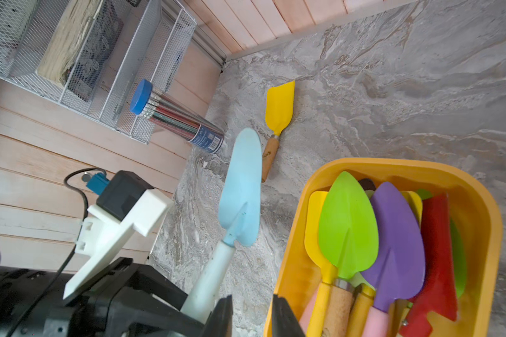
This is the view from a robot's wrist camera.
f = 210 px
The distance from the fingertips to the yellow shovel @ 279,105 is 0.380 m.
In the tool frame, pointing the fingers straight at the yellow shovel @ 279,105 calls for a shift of 0.046 m right and 0.037 m up.
